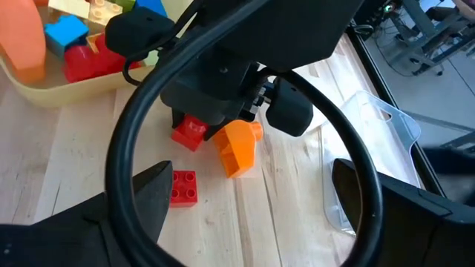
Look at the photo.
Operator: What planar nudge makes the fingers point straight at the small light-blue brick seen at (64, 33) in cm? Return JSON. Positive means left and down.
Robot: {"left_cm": 17.4, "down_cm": -6.4}
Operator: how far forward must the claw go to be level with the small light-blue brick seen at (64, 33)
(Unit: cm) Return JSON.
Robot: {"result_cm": 15.0}
